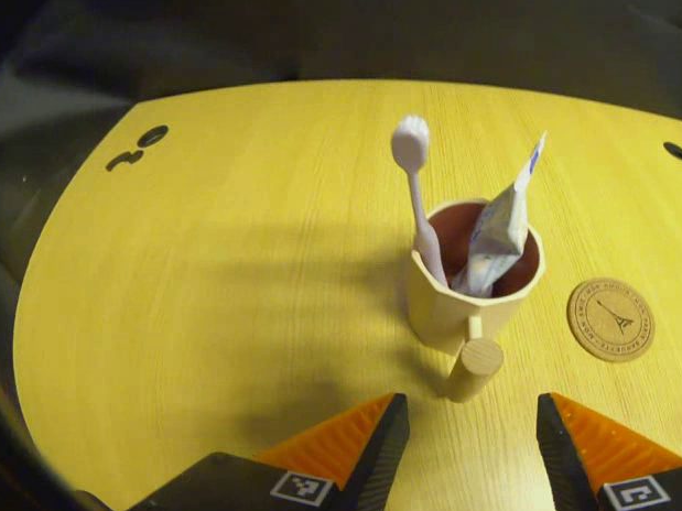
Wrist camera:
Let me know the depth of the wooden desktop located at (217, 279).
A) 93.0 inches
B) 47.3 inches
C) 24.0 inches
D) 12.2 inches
D
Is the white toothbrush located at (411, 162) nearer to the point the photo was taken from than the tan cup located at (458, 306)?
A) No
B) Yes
B
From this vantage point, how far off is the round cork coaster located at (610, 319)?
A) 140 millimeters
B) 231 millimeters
B
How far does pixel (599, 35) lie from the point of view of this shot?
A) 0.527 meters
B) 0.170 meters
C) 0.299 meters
C
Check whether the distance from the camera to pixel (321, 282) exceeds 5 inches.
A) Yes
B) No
A
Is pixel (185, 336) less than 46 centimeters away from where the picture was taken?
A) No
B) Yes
B
